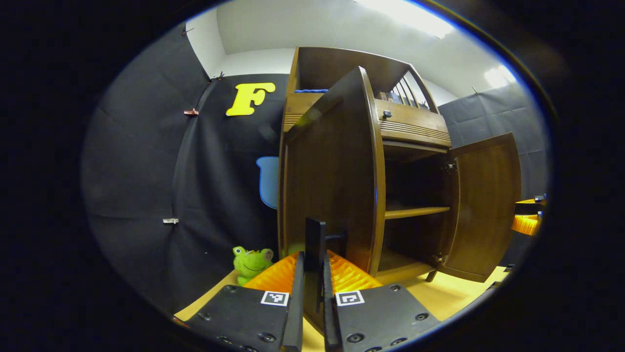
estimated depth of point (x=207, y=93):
77.7cm
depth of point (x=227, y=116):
79.4cm
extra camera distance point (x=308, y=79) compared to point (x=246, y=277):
35.6cm
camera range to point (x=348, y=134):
15.9cm
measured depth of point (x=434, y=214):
44.5cm
